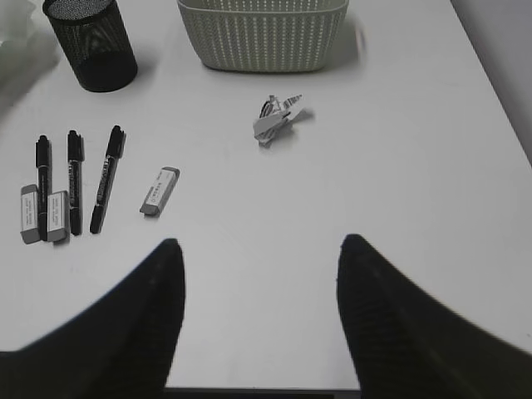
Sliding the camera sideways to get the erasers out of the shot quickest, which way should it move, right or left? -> right
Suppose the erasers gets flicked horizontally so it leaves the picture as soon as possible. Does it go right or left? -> left
